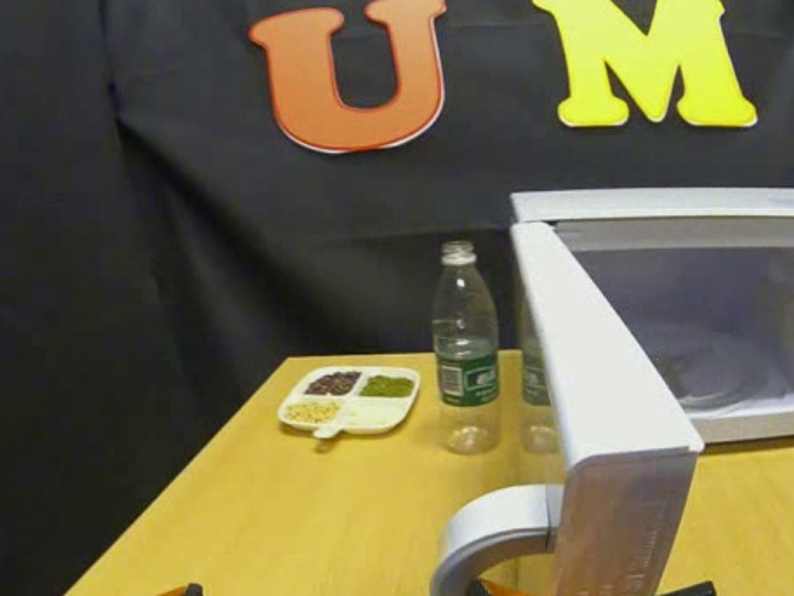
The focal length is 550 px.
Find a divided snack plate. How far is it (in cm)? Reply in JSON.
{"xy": [346, 412], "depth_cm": 59.6}
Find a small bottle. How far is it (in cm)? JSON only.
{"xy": [463, 317], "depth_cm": 46.9}
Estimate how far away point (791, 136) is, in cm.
60.5
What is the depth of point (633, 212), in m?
0.355
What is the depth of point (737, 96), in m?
0.612
